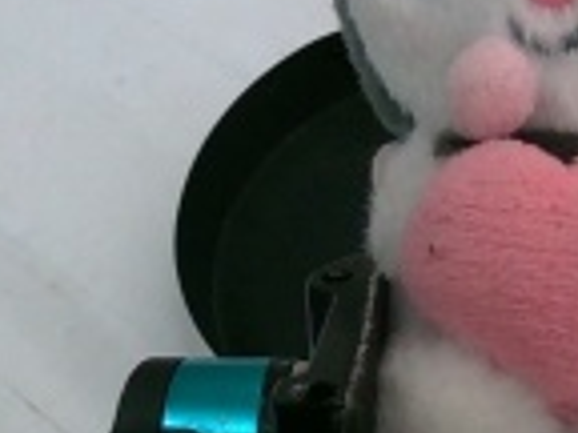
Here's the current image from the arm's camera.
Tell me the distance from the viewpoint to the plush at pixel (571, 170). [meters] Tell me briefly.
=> The plush at pixel (571, 170) sits 0.08 meters from the camera.
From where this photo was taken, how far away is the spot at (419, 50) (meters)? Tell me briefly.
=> The spot at (419, 50) is at a depth of 0.09 meters.
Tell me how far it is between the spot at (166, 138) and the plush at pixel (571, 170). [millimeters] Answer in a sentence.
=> The plush at pixel (571, 170) lies at a distance from the spot at (166, 138) of about 262 millimeters.
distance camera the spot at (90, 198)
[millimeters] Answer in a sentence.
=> The range from the camera to the spot at (90, 198) is 321 millimeters.
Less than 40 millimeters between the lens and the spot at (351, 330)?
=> no
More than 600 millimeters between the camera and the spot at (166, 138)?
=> no
